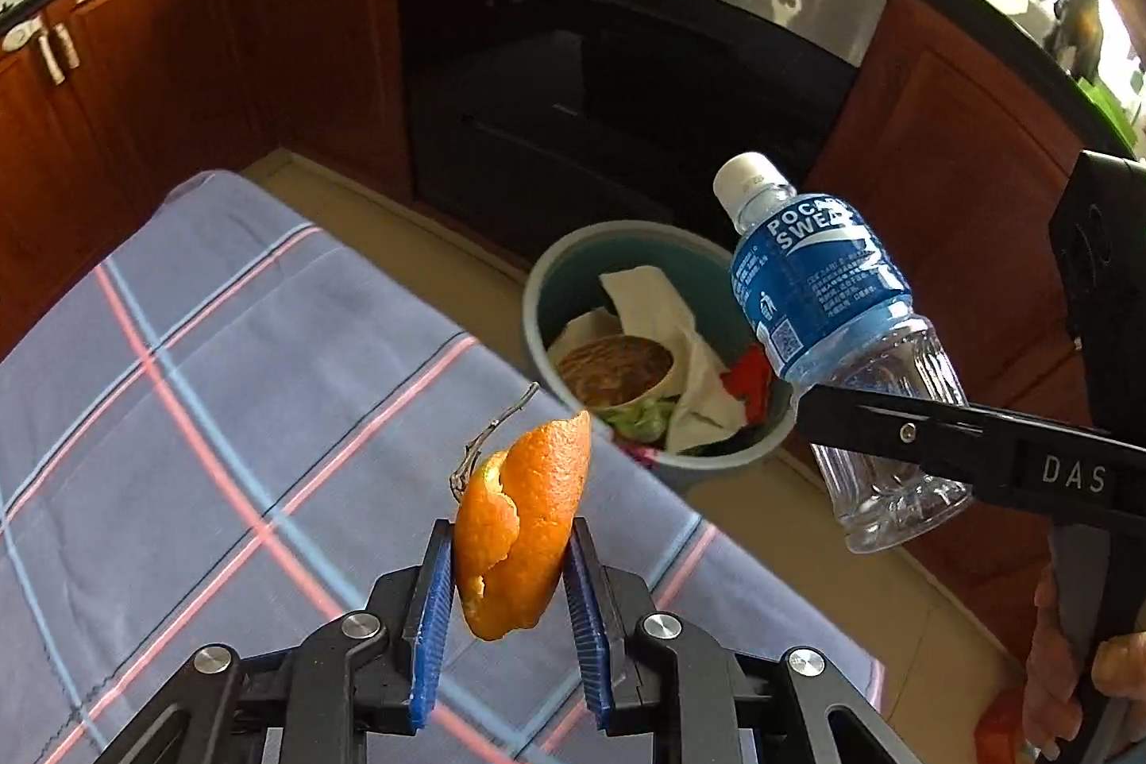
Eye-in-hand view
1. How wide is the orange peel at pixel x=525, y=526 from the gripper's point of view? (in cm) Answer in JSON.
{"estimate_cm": 2.6}
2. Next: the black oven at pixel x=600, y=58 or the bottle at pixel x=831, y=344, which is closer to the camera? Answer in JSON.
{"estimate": "bottle"}
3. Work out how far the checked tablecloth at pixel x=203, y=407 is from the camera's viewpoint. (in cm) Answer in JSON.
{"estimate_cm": 23.9}
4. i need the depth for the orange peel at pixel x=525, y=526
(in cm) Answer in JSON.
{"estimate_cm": 10.9}
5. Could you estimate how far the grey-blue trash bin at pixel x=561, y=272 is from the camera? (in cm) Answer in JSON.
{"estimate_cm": 38.8}
